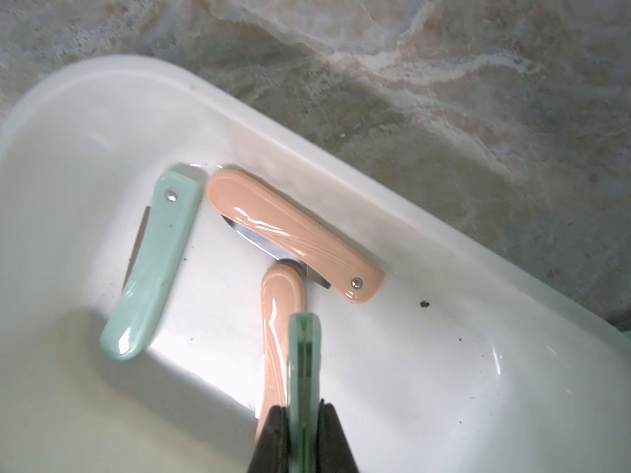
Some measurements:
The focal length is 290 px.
[INFO] sensor-to-mint table knife @ (127, 334) distance: 15.1 cm
[INFO] the mint table knife @ (127, 334) size along longest axis: 9.5 cm
[INFO] the mint table knife @ (127, 334) width: 2.1 cm
